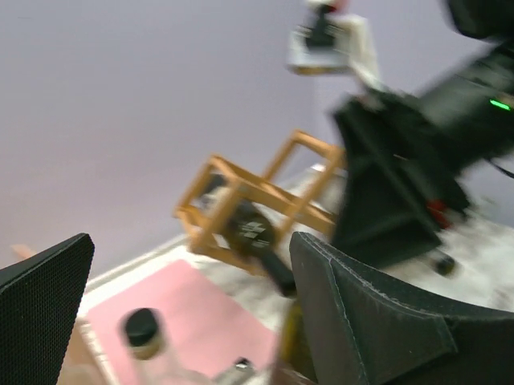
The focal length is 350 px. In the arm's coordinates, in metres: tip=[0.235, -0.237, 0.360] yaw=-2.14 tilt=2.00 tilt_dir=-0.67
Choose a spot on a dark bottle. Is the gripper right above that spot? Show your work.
Dark bottle: pixel (247, 233)
Where the gripper would land: below the picture
Gap right in the picture ≈ 0.033 m
Gap up in the picture ≈ 0.275 m
Picture right, in the arm's axes = (cos(yaw), sin(yaw)) = (cos(-2.14), sin(-2.14)) = (-0.539, -0.842)
Picture up, in the arm's axes = (-sin(yaw), cos(yaw)) = (0.842, -0.539)
Move = gap right × picture right + gap up × picture up = 0.033 × (-0.539, -0.842) + 0.275 × (0.842, -0.539) = (0.214, -0.176) m
Target = tip + move = (0.235, -0.237) + (0.214, -0.176) = (0.449, -0.413) m
Distance to move = √(0.214² + (-0.176)²) = 0.277 m
Lined up (within 0.02 m)? 0.277 ≥ 0.02, so no
